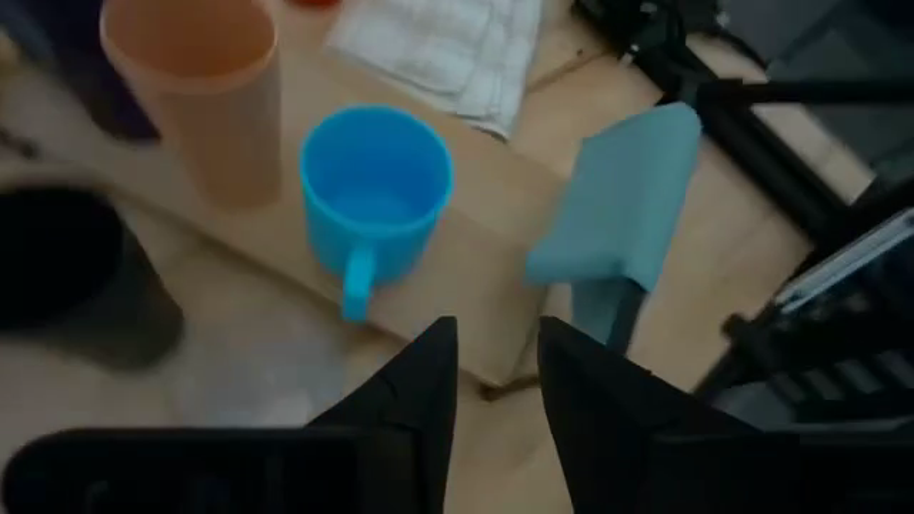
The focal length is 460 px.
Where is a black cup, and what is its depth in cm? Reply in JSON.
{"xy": [87, 304], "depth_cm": 19.9}
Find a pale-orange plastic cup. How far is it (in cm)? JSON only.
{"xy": [189, 47], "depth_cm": 25.0}
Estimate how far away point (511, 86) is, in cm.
48.3
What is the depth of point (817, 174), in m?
0.54
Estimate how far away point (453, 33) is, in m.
0.49
